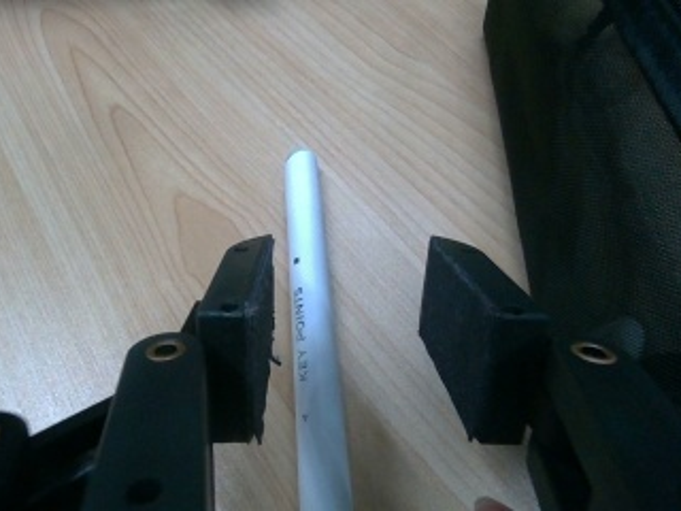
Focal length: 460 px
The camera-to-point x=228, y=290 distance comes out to 3.1 in.
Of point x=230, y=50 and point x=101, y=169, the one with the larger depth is point x=230, y=50.
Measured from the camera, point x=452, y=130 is 7.7 in away.
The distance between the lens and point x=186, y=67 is 8.1 in.
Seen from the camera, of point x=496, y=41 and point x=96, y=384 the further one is point x=496, y=41.
